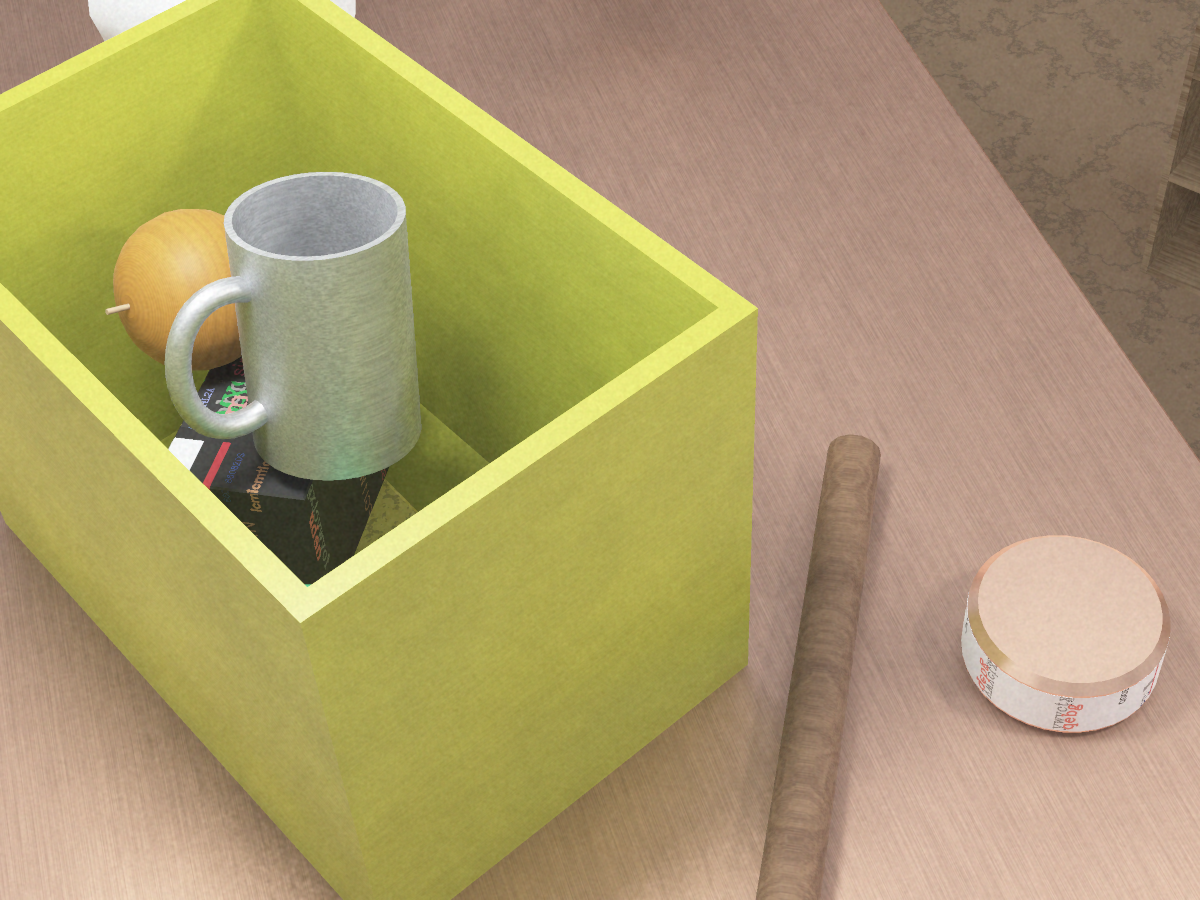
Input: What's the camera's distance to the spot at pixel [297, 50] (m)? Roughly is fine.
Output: about 0.85 m
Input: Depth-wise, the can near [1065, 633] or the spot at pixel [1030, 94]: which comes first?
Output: the can near [1065, 633]
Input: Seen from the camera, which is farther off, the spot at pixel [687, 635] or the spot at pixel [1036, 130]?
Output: the spot at pixel [1036, 130]
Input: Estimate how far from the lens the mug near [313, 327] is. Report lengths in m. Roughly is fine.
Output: about 0.73 m
